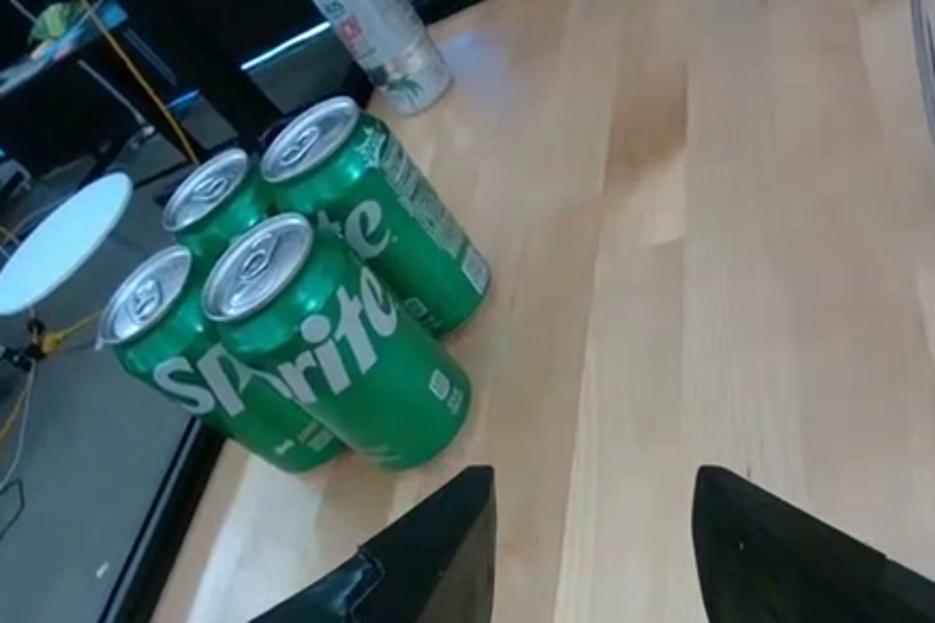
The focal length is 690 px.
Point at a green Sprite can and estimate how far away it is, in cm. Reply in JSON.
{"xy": [157, 330], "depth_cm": 29.4}
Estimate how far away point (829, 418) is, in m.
0.255
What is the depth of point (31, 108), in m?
4.011
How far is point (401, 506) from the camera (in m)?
0.330
